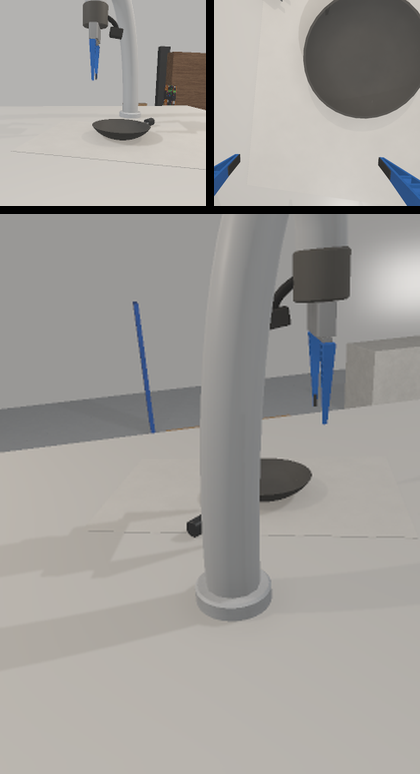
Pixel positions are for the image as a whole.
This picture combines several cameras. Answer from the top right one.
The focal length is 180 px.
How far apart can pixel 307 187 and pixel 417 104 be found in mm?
211

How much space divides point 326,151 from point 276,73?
14.2 cm

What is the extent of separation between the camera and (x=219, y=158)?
0.288m

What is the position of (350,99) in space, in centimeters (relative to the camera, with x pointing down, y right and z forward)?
(-0.5, 4.7, 26.4)

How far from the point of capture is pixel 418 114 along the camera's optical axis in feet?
0.927

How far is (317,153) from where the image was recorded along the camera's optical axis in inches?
11.38

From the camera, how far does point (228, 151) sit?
0.287m

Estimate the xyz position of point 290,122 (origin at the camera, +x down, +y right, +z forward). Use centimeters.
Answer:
(3.1, -4.0, 28.1)

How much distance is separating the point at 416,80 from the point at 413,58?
29mm

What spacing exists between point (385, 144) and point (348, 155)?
2.33 inches

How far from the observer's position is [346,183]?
297mm

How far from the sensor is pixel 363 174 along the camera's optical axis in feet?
0.970

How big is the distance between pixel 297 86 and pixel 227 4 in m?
0.151

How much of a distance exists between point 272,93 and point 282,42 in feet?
0.247

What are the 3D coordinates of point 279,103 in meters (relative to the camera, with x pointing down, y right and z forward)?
(0.000, -0.057, 0.276)

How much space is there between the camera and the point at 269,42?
26.2cm

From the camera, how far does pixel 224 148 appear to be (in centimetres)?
28.6

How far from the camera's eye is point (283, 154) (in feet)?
0.946
